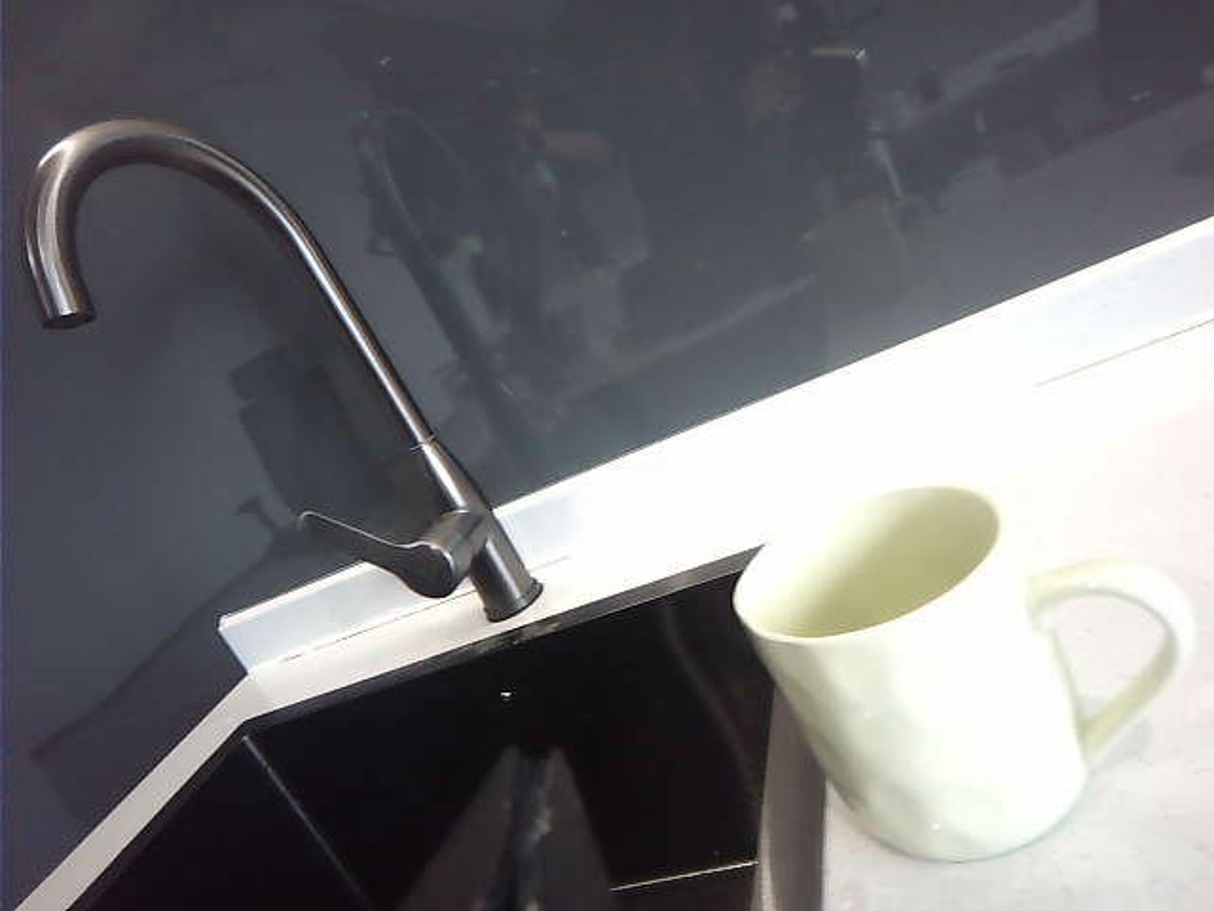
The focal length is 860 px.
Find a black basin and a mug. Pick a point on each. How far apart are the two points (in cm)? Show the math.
Black basin: at (331, 798), depth ≈ 65.5 cm
Mug: at (975, 703), depth ≈ 24.4 cm
Gap in the image plane ≈ 37.0 cm
Depth gap = 65.5 - 24.4 = 41.1 cm
Straight-line distance = √(gap in the image plane² + depth gap²) = √(37.0² + 41.1²) = 55.3 cm
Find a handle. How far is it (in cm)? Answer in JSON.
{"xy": [1135, 583], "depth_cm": 23.0}
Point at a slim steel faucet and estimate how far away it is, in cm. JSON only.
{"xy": [465, 541], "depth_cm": 59.9}
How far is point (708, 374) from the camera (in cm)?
63.0
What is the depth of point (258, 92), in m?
0.62
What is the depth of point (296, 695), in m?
0.70
